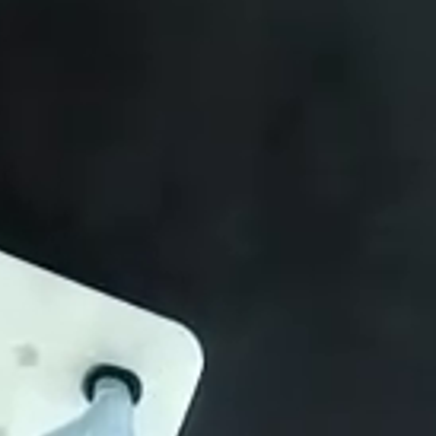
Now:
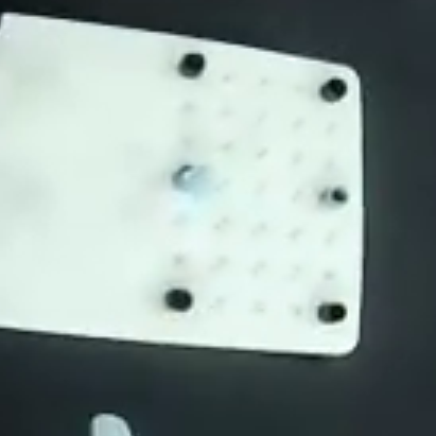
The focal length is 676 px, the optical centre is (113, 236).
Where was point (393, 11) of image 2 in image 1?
[360, 202]
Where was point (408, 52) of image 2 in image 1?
[361, 306]
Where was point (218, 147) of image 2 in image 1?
out of view
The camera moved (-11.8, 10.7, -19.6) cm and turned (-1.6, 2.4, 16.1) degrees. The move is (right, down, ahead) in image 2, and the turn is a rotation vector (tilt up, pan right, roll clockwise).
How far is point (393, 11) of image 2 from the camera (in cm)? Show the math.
Match in image 1: (360, 202)
Lens distortion: too large to triangulate
Depth by eye: about 37.4 cm
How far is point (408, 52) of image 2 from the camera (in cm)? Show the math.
Match in image 1: (361, 306)
Lens distortion: too large to triangulate
Depth by eye: about 37.0 cm
